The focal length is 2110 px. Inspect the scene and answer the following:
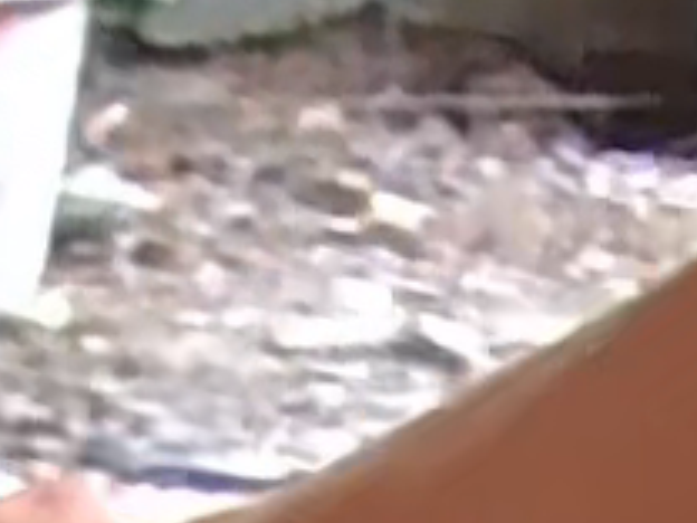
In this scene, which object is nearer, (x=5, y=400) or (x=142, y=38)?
(x=5, y=400)

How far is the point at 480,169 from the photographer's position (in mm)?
1582

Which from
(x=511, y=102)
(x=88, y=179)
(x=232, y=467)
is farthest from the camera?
(x=511, y=102)

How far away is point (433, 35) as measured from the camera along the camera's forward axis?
1.89m

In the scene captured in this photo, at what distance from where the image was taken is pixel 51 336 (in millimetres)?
1094

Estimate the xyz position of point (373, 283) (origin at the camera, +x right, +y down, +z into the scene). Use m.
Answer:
(0.014, 0.012, 1.206)

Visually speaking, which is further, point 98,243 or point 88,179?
point 88,179

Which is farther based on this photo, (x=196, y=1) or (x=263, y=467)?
(x=196, y=1)

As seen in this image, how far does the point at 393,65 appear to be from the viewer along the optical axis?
6.195ft

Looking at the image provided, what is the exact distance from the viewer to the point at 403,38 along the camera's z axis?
6.172ft

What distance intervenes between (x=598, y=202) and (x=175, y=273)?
0.41 metres

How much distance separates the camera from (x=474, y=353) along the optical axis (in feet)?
3.67

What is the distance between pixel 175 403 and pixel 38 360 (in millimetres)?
91

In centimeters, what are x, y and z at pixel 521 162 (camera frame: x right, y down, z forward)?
(13.4, -7.7, 163.0)

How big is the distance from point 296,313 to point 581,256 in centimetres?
26.4

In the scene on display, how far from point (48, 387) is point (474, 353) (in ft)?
0.74

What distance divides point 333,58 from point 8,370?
853 millimetres

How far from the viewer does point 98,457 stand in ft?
3.28

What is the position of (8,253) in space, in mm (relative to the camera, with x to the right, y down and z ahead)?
(-178, -4, 1110)

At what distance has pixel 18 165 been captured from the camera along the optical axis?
1.10 meters

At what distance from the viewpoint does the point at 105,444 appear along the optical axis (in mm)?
1002

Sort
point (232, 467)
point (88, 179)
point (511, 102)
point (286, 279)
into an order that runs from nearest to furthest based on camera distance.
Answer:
point (232, 467), point (286, 279), point (88, 179), point (511, 102)

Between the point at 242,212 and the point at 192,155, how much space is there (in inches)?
3.13
